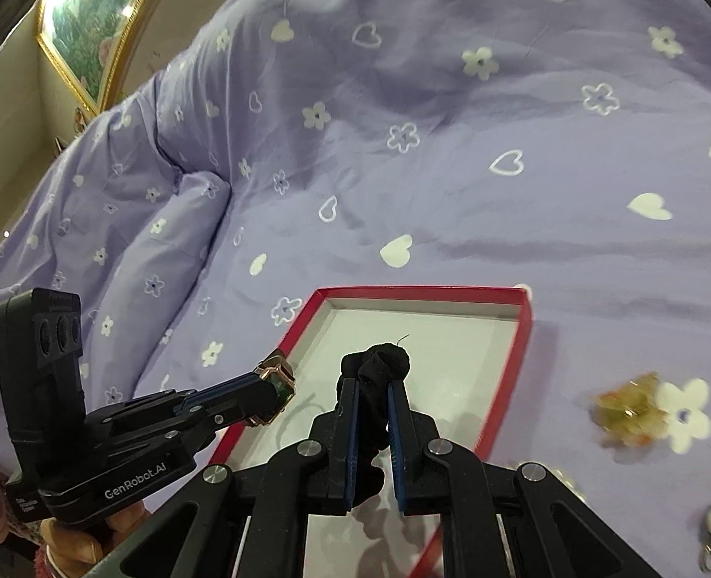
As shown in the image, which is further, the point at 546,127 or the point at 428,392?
the point at 546,127

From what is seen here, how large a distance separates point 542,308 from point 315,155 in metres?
0.366

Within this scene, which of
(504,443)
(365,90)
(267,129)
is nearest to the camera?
(504,443)

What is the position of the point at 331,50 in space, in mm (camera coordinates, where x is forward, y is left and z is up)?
(318, 36, 317)

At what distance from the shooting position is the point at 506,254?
215 mm

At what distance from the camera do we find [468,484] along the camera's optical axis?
0.194ft

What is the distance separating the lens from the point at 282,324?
335mm

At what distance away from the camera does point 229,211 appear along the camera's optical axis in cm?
63.4

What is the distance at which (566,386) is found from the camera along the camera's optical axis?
13.5cm

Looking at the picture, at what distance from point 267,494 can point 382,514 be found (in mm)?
128

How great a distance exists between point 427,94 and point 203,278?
526mm

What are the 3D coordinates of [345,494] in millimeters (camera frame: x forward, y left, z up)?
(63, 3, -50)

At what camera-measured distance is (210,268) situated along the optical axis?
58.4 centimetres

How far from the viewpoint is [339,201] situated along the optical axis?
0.390 metres

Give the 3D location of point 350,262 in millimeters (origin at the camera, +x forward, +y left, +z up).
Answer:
(336, 5, 28)

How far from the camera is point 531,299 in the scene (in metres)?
0.183

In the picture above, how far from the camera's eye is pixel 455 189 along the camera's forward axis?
28.2 centimetres

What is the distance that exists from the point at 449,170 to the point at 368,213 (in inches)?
4.14

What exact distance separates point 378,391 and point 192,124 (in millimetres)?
692

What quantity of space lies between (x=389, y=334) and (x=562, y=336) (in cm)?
13.4

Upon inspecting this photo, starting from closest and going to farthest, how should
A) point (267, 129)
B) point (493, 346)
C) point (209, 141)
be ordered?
1. point (493, 346)
2. point (267, 129)
3. point (209, 141)

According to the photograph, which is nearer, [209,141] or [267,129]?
[267,129]

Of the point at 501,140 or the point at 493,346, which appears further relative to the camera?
the point at 501,140
